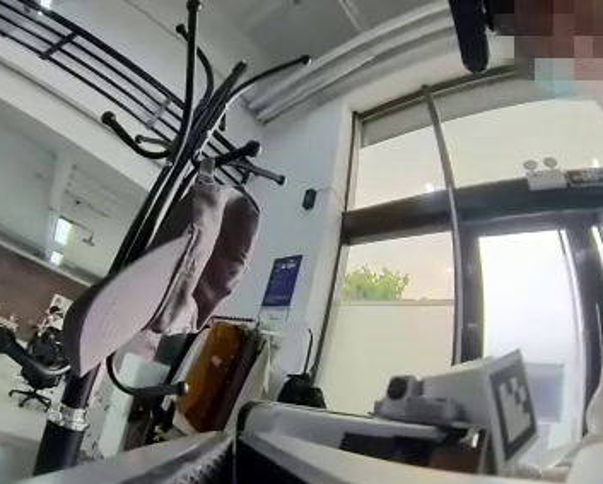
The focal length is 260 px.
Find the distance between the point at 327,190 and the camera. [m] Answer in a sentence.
Along the camera's viewing axis, the point at 327,190 is 2.45 metres out.
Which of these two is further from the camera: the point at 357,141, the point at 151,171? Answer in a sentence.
Of the two, the point at 357,141 and the point at 151,171, the farther is the point at 357,141.
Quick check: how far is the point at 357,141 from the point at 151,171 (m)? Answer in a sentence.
The Euclidean distance from the point at 357,141 to the point at 151,171 measures 2.38 metres.
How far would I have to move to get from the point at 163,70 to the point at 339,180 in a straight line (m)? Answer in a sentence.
The real-world distance between the point at 163,70 and the point at 339,180 is approximately 2.54 metres.
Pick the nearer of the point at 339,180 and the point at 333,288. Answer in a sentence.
Comparing how far the point at 339,180 and the point at 333,288 are from the camera, the nearer is the point at 333,288.
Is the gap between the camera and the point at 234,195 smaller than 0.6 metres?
Yes
